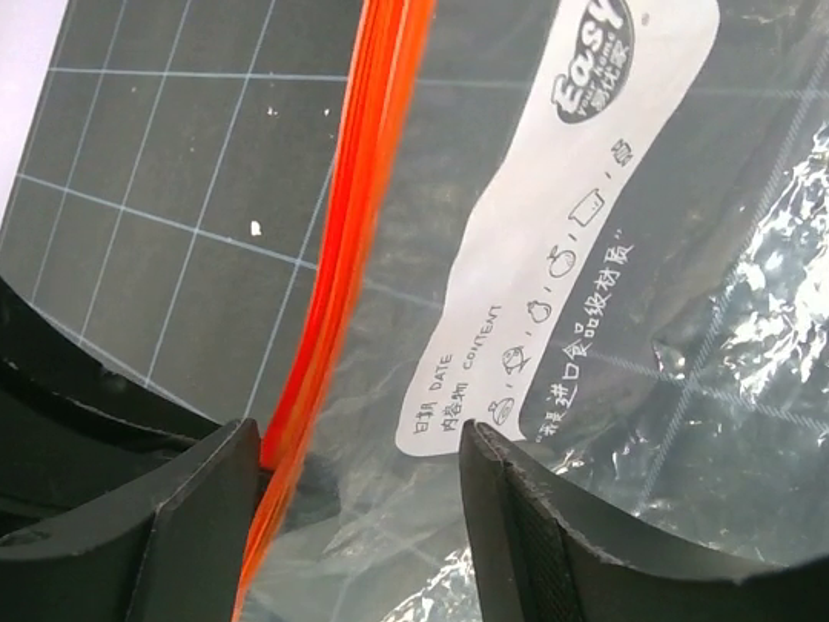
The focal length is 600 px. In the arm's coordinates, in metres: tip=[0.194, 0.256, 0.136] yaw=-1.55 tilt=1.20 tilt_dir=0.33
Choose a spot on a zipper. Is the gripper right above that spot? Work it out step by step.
Zipper: pixel (358, 201)
Going straight down, the gripper lands at: (543, 467)
Error right in the picture ≈ 0.017 m (measured parallel to the ground, though from here the point appears left of the landing spot)
Error up in the picture ≈ 0.050 m
Picture right, in the arm's axes = (cos(yaw), sin(yaw)) = (cos(-1.55), sin(-1.55)) = (0.021, -1.000)
Picture up, in the arm's axes = (-sin(yaw), cos(yaw)) = (1.000, 0.021)
Move = error right · picture right + error up · picture up = 0.017 · (0.021, -1.000) + 0.050 · (1.000, 0.021) = (0.050, -0.016) m
Target = tip + move = (0.194, 0.256) + (0.050, -0.016) = (0.244, 0.240) m
Length of the move = √(0.050² + (-0.016)²) = 0.052 m
Lined up (within 0.02 m)? 0.052 ≥ 0.02, so no
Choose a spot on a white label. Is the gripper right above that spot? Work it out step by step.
White label: pixel (565, 231)
Going straight down, the gripper lands at: (543, 467)
Error right in the picture ≈ 0.017 m
Error up in the picture ≈ 0.098 m
Picture right, in the arm's axes = (cos(yaw), sin(yaw)) = (cos(-1.55), sin(-1.55)) = (0.021, -1.000)
Picture up, in the arm's axes = (-sin(yaw), cos(yaw)) = (1.000, 0.021)
Move = error right · picture right + error up · picture up = 0.017 · (0.021, -1.000) + 0.098 · (1.000, 0.021) = (0.098, -0.015) m
Target = tip + move = (0.194, 0.256) + (0.098, -0.015) = (0.292, 0.241) m
Length of the move = √(0.098² + (-0.015)²) = 0.099 m
Lined up (within 0.02 m)? 0.099 ≥ 0.02, so no
